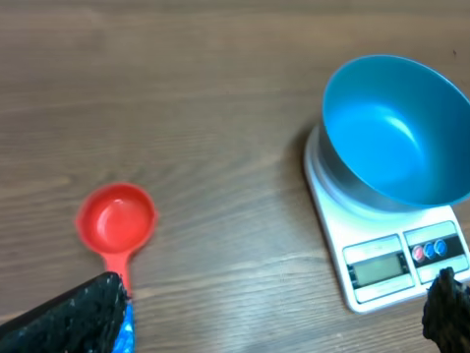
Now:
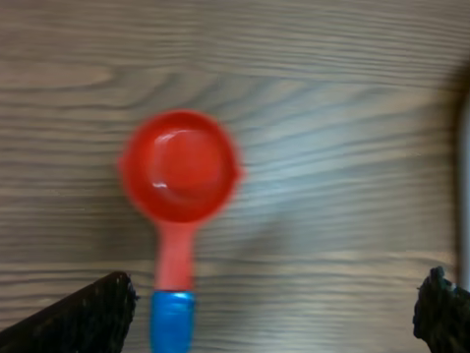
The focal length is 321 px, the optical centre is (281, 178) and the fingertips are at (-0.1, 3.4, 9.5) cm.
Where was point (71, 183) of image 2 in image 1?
[43, 250]
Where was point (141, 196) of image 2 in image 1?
[91, 241]
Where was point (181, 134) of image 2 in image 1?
[117, 201]
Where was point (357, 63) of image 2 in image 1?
[229, 146]
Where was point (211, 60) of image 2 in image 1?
[134, 160]
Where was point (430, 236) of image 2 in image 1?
[304, 241]
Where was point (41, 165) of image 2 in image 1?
[22, 243]
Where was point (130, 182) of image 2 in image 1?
[83, 234]
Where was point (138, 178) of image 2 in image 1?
[88, 231]
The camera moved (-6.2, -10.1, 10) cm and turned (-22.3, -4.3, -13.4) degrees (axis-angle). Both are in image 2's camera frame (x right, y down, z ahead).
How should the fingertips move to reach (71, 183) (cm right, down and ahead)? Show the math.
In image 1: (43, 250)
Lens distortion: small
Without the rotation = (43, 250) rotated by (22.3, 4.3, 13.4) degrees = (78, 71)
Disparity in y = 71 - 183 = -112 px
Pixels from centre = 71 - 178 = -107 px
Depth = (focal length × move down - pixels from centre × move ahead) / disparity = (321 × (-10.1) - (-107) × 10) / (-112) = (-3242.1 - (-1070)) / (-112) = -2172.1 / (-112) = 19.4 cm
Right of the camera ≈ -12.9 cm
Down from the camera ≈ 0.3 cm
Offset = (right, down, depth) - fingertips = (-12.9, 0.3, 19.4) - (-0.1, 3.4, 9.5) = (-12.8, -3.1, 9.9) cm
Is that point where the fingertips would close? no
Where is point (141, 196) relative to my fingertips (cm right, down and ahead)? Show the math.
In image 1: (91, 241)
Lens distortion: small
Without the rotation = (91, 241) rotated by (22.3, 4.3, 13.4) degrees = (123, 73)
Disparity in y = 73 - 196 = -123 px
Pixels from centre = 73 - 178 = -105 px
Depth = (focal length × move down - pixels from centre × move ahead) / disparity = (321 × (-10.1) - (-105) × 10) / (-123) = (-3242.1 - (-1050)) / (-123) = -2192.1 / (-123) = 17.8 cm
Right of the camera = (x - centre x) × depth / focal length = (141 - 281) × 17.8 / 321 = -7.8 cm
Down from the camera = (y - centre y) × depth / focal length = (196 - 178) × 17.8 / 321 = 1.0 cm
Offset = (right, down, depth) - fingertips = (-7.8, 1.0, 17.8) - (-0.1, 3.4, 9.5) = (-7.7, -2.4, 8.3) cm
Is that point where the fingertips would close? no
